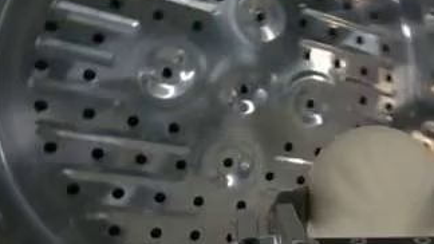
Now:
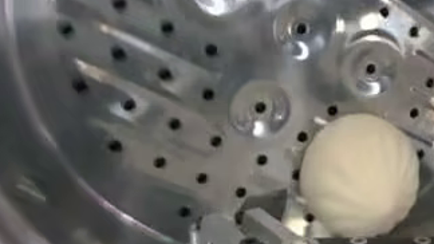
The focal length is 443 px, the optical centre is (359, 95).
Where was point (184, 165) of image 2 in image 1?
[176, 229]
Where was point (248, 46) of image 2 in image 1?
[203, 116]
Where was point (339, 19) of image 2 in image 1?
[272, 72]
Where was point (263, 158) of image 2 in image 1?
[241, 203]
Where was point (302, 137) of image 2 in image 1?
[269, 176]
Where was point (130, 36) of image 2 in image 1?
[104, 137]
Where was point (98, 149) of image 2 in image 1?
[100, 237]
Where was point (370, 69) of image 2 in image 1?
[310, 104]
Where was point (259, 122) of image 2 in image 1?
[230, 175]
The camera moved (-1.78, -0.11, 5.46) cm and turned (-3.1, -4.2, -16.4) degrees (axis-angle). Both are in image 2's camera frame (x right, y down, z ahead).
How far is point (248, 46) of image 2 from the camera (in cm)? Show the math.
Match in image 1: (203, 116)
Lens distortion: small
Without the rotation = (203, 116) rotated by (3.1, 4.2, 16.4) degrees = (242, 53)
Shift in y = 53 - 46 = 7 px, too small to triangulate
Depth ≈ 24.8 cm
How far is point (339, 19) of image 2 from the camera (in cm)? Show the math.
Match in image 1: (272, 72)
Lens distortion: small
Without the rotation = (272, 72) rotated by (3.1, 4.2, 16.4) degrees = (318, 30)
Shift in x = 318 - 339 = -21 px
Pixels from centre = 318 - 359 = -41 px
Depth = (focal length * move right - pixels from centre * move ahead) / shift = (443 * (-1.78) - (-41) * 5.46) / (-21) = (-788.54 - (-223.86)) / (-21) = -564.68 / (-21) = 26.9 cm
